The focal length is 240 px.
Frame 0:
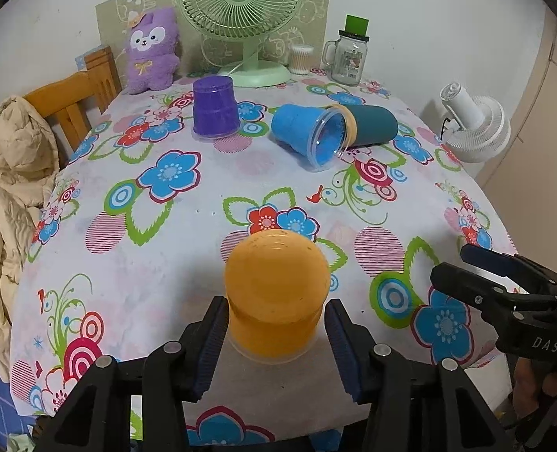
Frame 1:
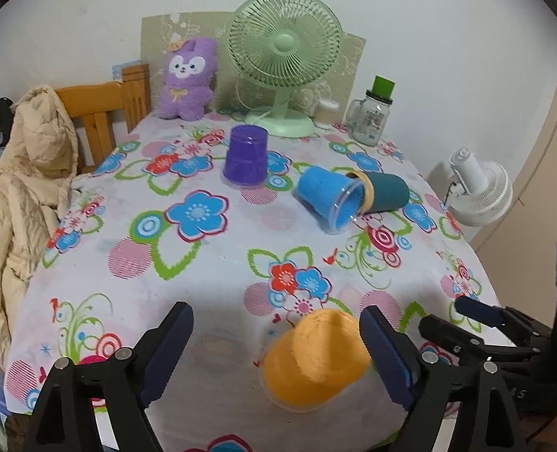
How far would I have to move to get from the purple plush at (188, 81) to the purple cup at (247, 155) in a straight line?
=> That's roughly 32.3 cm.
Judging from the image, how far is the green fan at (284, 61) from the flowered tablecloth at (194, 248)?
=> Roughly 35.9 cm.
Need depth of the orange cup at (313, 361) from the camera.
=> It's 12.0 cm away.
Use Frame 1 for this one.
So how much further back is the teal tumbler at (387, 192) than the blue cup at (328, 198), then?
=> It's 5.2 cm deeper.
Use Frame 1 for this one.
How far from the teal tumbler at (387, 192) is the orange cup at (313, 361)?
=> About 29.1 cm.
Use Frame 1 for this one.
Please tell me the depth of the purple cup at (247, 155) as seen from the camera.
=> Approximately 31.9 cm.
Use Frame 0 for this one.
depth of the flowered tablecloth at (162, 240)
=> It's 21.3 cm away.
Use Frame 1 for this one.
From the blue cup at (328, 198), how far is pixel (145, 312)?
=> 24.0 cm
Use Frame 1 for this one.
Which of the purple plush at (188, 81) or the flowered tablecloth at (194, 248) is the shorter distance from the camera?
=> The flowered tablecloth sits closer.
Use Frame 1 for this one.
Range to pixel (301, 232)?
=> 30.6 cm.
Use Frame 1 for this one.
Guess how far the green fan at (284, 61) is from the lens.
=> 36.3 cm, roughly.
